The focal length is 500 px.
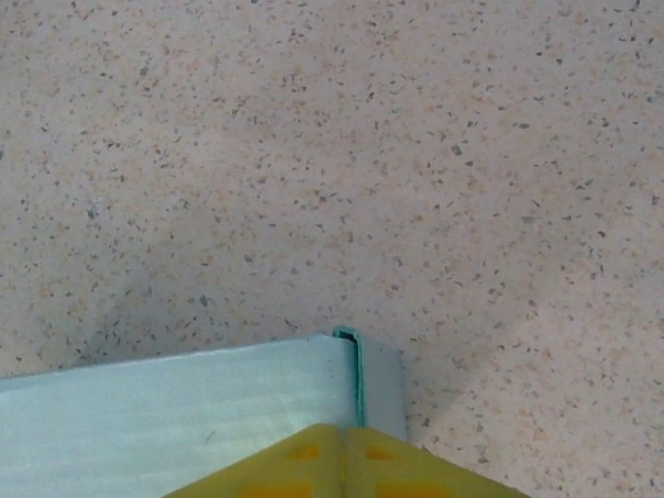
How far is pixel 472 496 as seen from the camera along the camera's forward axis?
2.55 inches

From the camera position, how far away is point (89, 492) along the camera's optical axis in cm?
10.5

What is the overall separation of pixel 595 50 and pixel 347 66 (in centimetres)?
10.3

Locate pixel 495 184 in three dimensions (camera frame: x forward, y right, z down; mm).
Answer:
(201, 66, -26)

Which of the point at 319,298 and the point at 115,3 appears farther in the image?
the point at 115,3

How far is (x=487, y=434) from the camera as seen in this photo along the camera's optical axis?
0.182 m

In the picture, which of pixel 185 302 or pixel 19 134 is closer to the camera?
pixel 185 302

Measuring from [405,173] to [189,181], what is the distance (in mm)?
97

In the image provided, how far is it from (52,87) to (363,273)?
186 mm

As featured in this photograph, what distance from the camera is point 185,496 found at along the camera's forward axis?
66 mm

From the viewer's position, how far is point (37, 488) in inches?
4.21

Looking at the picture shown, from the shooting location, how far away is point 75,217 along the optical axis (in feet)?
0.775

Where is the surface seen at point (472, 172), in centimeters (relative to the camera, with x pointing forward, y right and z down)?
(20.4, 5.7, -3.1)

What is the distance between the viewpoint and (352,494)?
0.216ft

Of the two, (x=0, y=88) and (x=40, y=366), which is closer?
(x=40, y=366)

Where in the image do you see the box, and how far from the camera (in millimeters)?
(117, 431), 105 millimeters

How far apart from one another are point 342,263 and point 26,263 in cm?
15.3

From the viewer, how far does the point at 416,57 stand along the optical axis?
0.717ft
